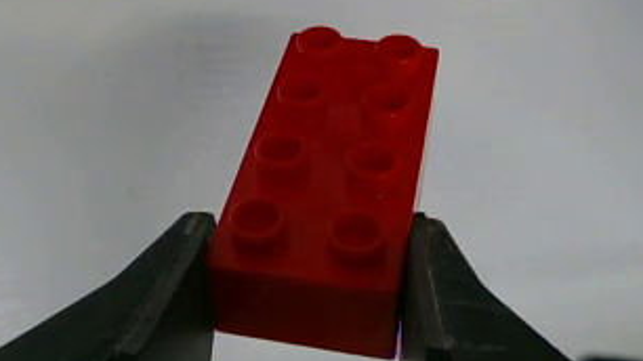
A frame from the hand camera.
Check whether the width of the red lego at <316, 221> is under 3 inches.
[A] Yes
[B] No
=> [A]
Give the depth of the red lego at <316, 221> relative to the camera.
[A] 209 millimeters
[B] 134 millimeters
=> [B]
